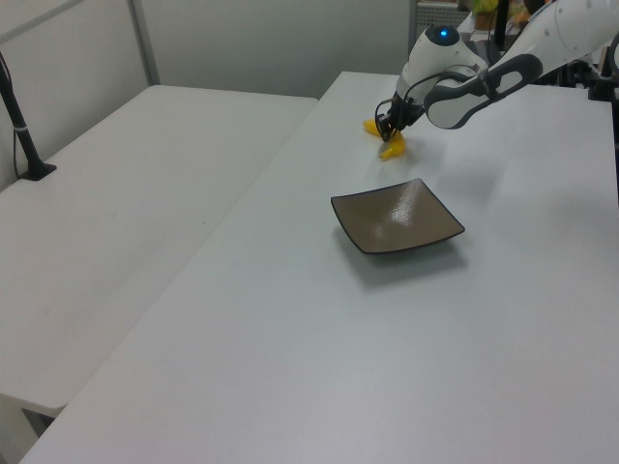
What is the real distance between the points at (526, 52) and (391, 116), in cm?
40.7
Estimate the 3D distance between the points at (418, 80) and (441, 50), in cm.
9.9
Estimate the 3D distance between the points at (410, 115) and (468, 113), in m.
0.226
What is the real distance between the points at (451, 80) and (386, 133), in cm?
30.9
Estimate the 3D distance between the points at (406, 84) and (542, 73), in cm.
31.5
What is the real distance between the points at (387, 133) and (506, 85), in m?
0.425
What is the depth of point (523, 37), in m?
1.086
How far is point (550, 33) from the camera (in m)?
1.047
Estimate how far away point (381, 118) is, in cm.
143.1
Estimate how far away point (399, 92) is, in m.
1.355
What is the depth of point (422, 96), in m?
1.331
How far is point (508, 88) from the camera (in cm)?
112.2
